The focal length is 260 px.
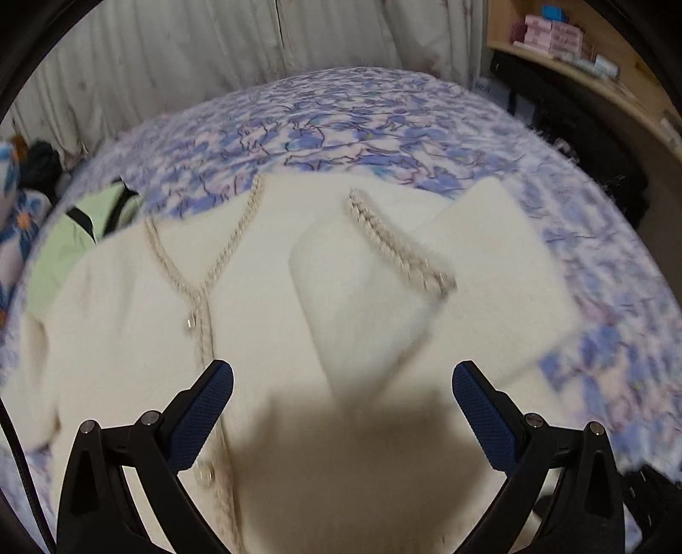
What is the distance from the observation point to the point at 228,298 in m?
0.198

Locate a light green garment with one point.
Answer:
[64, 251]

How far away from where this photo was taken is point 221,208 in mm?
279

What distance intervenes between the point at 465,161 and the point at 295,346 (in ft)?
1.089

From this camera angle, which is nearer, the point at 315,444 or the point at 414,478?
the point at 414,478

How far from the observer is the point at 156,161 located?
0.406 metres

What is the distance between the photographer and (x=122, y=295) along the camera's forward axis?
8.25 inches

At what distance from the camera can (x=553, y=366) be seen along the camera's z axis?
0.149 metres

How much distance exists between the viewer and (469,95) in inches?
18.98

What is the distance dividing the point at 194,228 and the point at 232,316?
15.1 centimetres

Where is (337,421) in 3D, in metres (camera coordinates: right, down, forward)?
(-0.001, 0.079, 0.143)

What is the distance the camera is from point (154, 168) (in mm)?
390

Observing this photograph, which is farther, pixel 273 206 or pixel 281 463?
pixel 273 206

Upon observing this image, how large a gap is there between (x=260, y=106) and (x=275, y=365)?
0.606 m

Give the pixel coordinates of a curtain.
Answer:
[213,56]

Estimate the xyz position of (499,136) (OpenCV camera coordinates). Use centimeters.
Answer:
(29.4, -28.0, 35.5)

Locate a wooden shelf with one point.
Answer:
[601,88]

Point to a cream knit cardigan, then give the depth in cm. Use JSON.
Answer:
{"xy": [128, 324], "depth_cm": 18.9}

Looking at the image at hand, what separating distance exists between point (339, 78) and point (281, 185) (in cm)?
59.8

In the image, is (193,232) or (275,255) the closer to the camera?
(275,255)

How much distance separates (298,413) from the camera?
0.485ft
